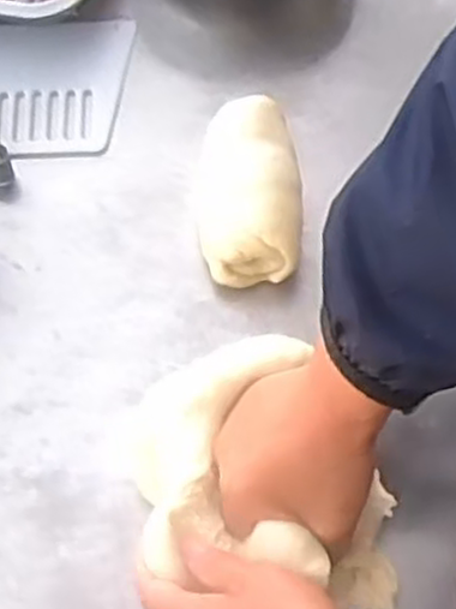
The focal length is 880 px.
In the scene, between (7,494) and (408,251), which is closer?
(408,251)

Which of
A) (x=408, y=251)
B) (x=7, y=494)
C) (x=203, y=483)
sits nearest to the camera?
(x=408, y=251)

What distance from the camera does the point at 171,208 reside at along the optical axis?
23.61 inches

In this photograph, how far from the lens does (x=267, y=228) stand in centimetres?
53.8

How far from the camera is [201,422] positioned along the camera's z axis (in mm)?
474

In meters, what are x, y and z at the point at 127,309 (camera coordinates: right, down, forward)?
(-0.064, 0.003, 0.560)

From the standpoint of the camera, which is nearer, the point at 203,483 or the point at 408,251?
the point at 408,251

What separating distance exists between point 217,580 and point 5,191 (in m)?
0.32

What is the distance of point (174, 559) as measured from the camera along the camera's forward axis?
433mm

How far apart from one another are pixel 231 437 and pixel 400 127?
181 millimetres

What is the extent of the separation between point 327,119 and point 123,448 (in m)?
0.28

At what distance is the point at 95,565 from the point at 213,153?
266 mm

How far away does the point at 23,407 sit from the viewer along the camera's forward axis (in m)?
0.53

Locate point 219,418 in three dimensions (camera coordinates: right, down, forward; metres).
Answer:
(-0.005, 0.062, 0.475)

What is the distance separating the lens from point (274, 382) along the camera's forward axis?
18.73 inches

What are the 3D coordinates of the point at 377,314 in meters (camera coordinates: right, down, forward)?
(0.063, 0.005, 0.378)

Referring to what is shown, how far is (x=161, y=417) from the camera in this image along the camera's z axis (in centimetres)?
48.3

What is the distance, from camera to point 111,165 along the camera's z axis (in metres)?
0.61

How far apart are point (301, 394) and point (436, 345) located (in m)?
0.10

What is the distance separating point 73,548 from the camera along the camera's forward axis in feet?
1.61

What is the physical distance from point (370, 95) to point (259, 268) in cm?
18.6

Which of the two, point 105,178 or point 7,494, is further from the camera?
point 105,178

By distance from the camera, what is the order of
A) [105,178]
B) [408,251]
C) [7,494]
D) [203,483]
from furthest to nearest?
1. [105,178]
2. [7,494]
3. [203,483]
4. [408,251]
